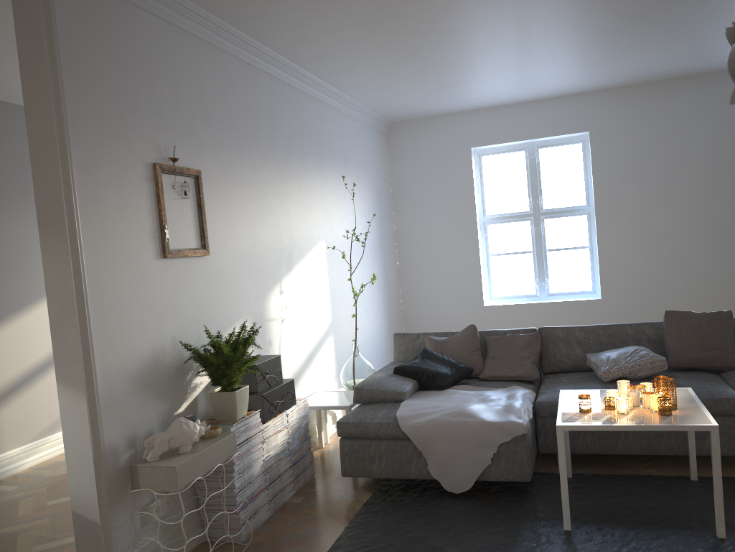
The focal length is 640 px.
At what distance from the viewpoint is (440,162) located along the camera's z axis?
6.96 meters

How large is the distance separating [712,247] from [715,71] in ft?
5.47

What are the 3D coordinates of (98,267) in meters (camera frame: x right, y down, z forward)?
(-1.15, -0.08, 2.72)

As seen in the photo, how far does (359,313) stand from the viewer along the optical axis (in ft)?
19.3

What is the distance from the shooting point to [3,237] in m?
4.78

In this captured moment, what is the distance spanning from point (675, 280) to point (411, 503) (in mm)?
4198

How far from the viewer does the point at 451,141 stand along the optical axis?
22.6 ft

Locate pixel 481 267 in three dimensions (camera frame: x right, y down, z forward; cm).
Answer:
(126, -20, 698)

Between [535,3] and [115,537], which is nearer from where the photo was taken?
[115,537]

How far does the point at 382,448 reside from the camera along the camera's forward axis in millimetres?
3613

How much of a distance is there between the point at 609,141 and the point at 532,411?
3821 mm

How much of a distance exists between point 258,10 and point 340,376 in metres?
2.59

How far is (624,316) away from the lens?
256 inches

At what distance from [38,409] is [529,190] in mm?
5144

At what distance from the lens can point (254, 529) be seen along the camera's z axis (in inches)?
130

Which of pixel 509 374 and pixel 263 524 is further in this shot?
pixel 509 374

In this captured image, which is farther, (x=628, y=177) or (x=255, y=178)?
(x=628, y=177)

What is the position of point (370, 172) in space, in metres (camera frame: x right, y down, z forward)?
(0.03, -1.16, 6.46)

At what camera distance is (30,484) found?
4408 mm

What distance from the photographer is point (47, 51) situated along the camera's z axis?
2544mm

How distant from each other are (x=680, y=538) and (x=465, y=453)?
1079 millimetres

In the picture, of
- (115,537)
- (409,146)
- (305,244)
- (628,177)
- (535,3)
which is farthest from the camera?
(409,146)

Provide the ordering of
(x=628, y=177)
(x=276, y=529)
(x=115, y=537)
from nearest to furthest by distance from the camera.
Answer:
(x=115, y=537), (x=276, y=529), (x=628, y=177)
